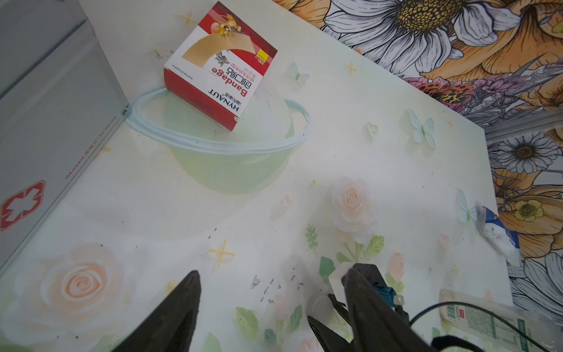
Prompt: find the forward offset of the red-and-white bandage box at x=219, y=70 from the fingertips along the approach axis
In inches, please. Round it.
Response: approx. 9 in

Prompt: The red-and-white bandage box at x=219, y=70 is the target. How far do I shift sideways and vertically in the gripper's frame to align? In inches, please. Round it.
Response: 3 in left; 3 in up

